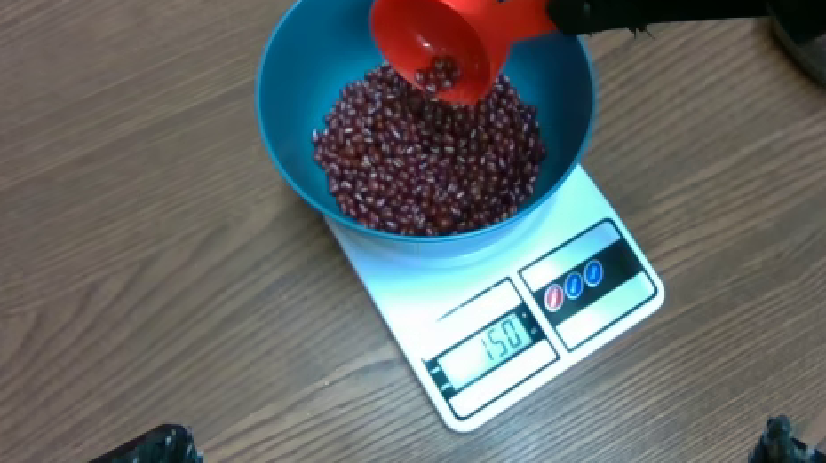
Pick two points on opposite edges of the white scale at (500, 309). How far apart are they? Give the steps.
Actual size ~ 15.0 cm
Opposite edges: (393, 330), (606, 203)
Apparent size = sqrt((606 - 393)**2 + (330 - 203)**2) = 248 px
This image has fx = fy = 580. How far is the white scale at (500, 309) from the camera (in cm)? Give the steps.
Distance from the camera = focal length * actual size / apparent size = 580 * 15.0 / 248 = 35.1 cm
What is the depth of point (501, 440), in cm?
32.8
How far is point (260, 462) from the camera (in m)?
0.319
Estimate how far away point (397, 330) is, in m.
0.326
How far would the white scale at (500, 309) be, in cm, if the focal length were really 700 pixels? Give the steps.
Distance from the camera = focal length * actual size / apparent size = 700 * 15.0 / 248 = 42.3 cm
